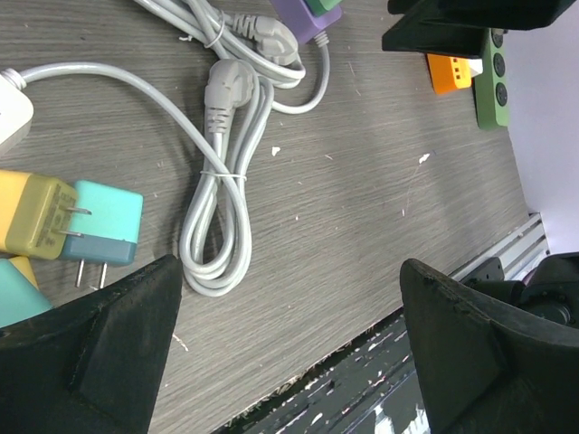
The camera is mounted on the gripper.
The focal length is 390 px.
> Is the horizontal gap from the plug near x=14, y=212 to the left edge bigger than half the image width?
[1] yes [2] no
2
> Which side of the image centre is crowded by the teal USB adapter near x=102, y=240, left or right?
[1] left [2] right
1
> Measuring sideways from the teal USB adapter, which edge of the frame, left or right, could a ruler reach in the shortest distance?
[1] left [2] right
1
